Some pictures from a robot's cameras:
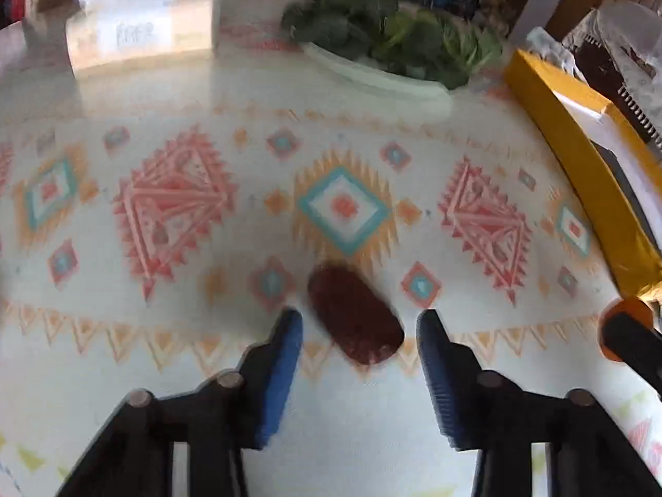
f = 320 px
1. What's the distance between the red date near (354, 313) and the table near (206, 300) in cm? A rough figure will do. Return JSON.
{"result_cm": 6}
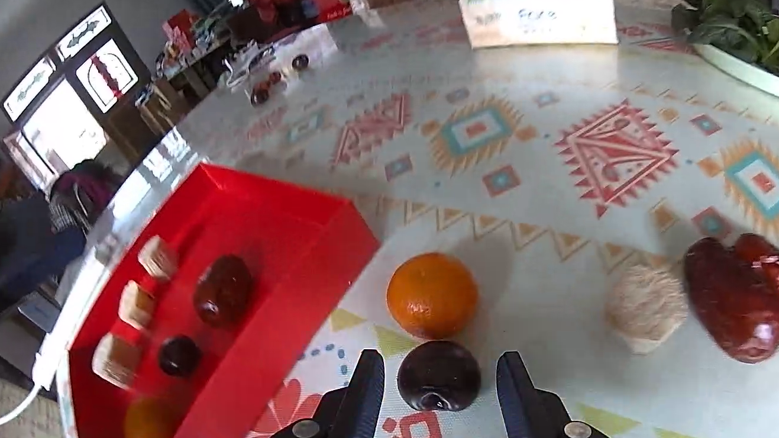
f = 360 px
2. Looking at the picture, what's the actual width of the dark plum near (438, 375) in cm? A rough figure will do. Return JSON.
{"result_cm": 3}
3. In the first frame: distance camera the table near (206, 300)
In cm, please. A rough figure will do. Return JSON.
{"result_cm": 12}
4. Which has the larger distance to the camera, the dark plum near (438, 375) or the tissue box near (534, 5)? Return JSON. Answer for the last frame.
{"result": "tissue box"}
